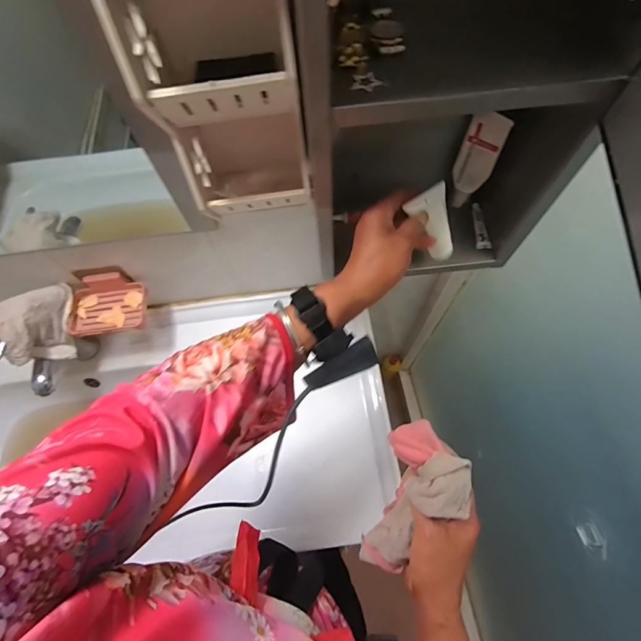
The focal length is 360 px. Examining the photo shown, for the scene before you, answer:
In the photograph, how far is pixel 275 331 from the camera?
0.32m

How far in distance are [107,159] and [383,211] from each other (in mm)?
860

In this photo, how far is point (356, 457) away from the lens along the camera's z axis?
63.0 cm

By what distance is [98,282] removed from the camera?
24.77 inches

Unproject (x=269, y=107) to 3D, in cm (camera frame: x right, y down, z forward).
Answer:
(-4.3, -18.1, 30.7)

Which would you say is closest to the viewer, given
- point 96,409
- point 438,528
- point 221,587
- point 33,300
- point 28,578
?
point 28,578

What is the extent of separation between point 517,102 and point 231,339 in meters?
0.29

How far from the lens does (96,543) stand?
21.3 cm

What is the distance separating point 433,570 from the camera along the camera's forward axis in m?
0.33

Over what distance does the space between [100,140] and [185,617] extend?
5.322ft

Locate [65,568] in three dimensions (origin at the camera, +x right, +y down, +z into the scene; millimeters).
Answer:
(-137, 134, 195)

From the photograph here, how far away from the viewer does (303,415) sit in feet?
2.08

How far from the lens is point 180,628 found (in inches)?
8.95

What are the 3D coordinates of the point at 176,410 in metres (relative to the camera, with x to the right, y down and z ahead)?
(-0.113, 0.071, 0.285)

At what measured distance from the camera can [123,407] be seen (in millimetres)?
263

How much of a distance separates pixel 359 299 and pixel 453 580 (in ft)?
0.88

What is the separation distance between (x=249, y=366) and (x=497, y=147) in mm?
371

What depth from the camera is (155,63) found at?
29.6 cm

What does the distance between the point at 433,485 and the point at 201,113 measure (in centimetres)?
38.2

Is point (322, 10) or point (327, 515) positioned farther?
point (327, 515)

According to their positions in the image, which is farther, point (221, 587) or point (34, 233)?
point (34, 233)

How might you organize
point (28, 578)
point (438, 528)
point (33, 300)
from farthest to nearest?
point (33, 300) > point (438, 528) > point (28, 578)

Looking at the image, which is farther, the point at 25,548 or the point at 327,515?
the point at 327,515
